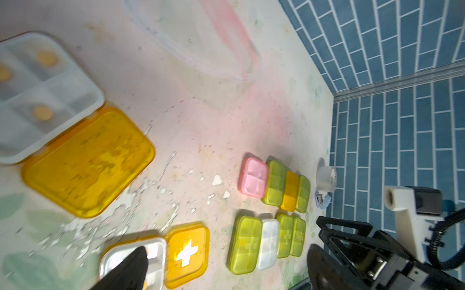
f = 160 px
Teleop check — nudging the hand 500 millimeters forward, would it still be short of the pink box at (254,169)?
no

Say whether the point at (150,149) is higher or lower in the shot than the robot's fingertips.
higher

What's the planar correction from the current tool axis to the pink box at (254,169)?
55 millimeters right, 85 millimeters down

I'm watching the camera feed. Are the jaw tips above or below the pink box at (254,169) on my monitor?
below

